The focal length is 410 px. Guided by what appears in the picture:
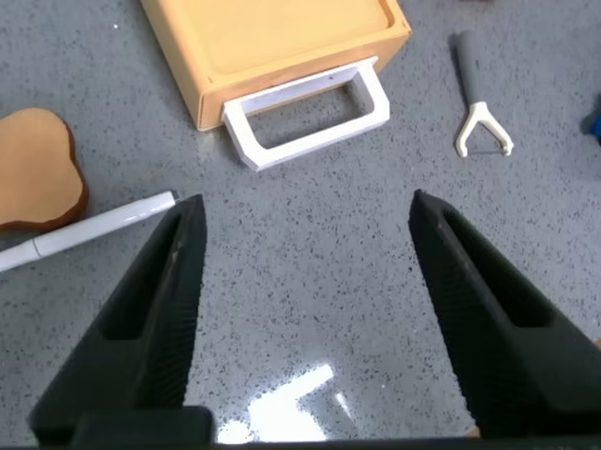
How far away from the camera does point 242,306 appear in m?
0.344

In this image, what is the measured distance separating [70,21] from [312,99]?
0.232 m

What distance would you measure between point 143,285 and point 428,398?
1.162 feet

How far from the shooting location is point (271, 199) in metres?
0.370

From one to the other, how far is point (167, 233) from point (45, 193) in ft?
0.815

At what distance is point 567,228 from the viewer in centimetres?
46.0

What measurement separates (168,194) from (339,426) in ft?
0.806

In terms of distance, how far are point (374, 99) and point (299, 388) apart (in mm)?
263

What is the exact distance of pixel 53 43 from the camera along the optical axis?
34.1 centimetres

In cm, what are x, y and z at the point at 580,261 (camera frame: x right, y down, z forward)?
(30.3, 4.0, 45.5)

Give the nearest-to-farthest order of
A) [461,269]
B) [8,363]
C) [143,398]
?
[143,398], [461,269], [8,363]

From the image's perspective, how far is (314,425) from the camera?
0.342 meters

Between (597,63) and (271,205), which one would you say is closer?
(271,205)

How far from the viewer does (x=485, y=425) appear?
0.282ft

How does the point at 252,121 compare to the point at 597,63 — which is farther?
the point at 597,63

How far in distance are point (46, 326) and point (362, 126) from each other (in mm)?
307

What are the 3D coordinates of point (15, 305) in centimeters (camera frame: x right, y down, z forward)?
(-21.9, 6.2, 29.5)

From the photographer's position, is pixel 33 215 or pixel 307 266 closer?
pixel 33 215

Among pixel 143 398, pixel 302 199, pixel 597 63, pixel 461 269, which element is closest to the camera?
pixel 143 398

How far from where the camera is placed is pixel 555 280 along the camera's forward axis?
0.441 meters

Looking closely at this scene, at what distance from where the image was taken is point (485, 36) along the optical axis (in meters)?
0.481

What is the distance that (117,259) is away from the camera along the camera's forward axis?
323 millimetres

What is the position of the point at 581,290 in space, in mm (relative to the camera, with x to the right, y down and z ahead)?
(300, 70, 448)
